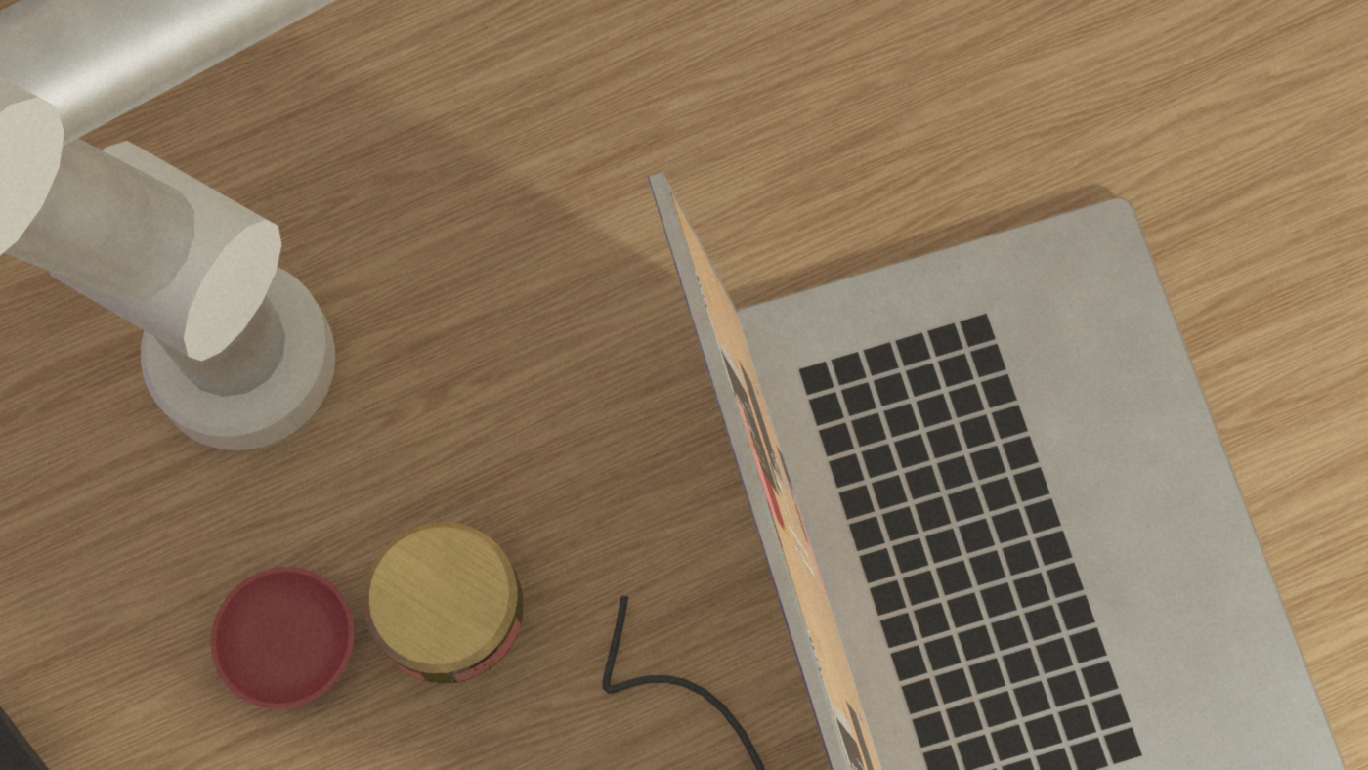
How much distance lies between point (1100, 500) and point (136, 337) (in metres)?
0.56

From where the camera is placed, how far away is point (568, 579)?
1436 mm

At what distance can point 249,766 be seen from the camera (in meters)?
1.42

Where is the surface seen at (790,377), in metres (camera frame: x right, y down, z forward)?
(0.060, -0.004, 1.452)

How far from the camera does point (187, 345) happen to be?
1295 mm

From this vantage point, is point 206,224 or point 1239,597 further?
point 1239,597

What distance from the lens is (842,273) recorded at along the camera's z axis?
4.864 ft

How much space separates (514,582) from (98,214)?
1.132ft

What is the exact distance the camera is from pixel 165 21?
1100mm

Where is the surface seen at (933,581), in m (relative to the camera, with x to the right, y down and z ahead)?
(0.137, 0.108, 1.407)

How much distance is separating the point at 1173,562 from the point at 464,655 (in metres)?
0.39

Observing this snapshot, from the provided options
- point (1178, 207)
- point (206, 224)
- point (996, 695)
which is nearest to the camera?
point (206, 224)

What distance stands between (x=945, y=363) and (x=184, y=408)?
1.408 ft

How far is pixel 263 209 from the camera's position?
1.52 meters

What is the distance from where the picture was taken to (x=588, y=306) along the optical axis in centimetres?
148.7

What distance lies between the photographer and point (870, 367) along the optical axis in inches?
57.05
